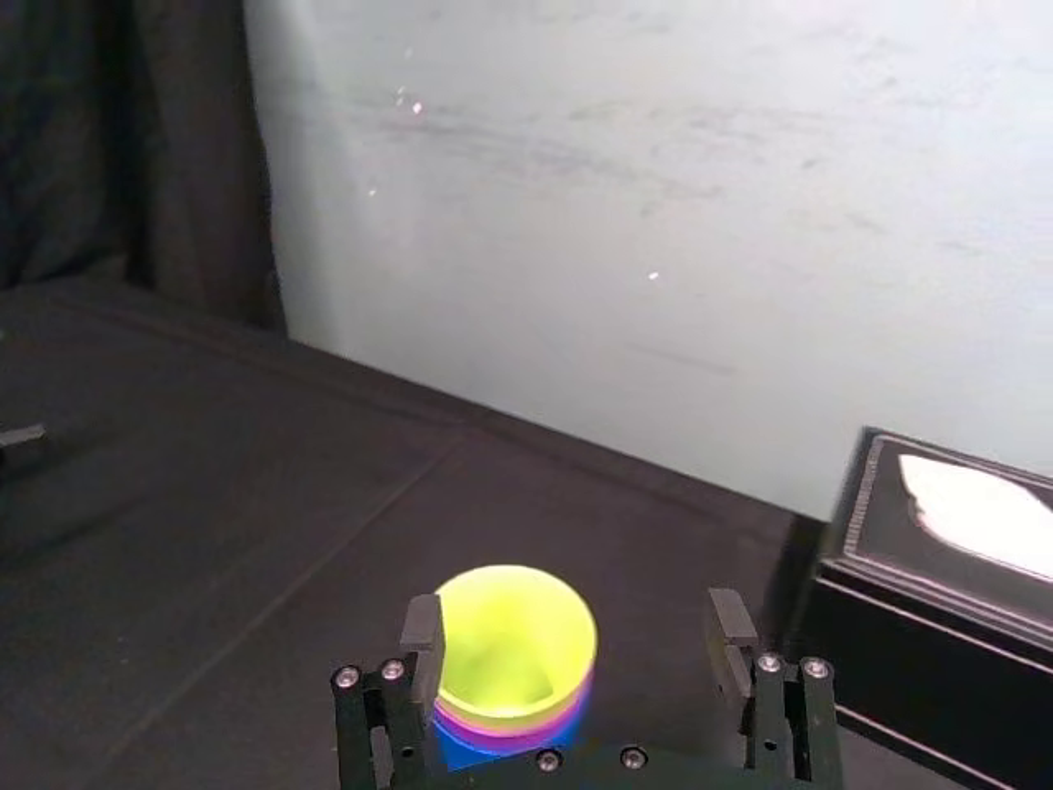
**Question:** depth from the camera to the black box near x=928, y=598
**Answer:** approximately 263 millimeters

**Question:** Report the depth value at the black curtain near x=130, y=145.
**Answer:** approximately 743 millimeters

